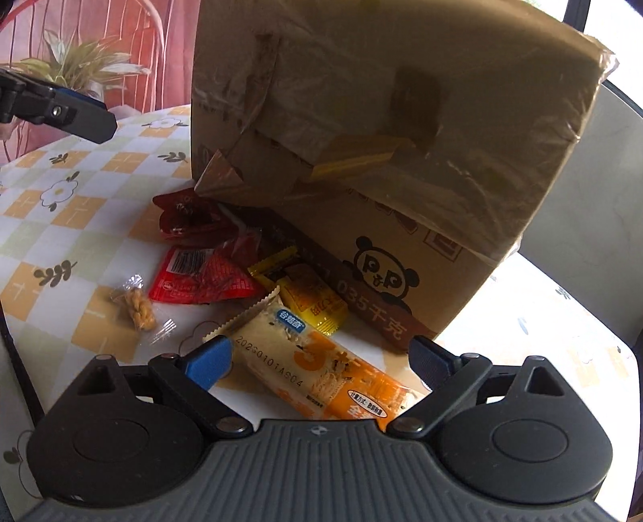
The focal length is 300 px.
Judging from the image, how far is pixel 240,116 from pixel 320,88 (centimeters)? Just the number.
8.3
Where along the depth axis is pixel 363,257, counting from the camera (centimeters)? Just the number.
18.8
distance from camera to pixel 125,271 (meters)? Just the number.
0.203
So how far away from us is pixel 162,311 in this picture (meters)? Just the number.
0.188
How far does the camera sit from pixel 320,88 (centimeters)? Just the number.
14.7
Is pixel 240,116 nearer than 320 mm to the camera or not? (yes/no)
Yes
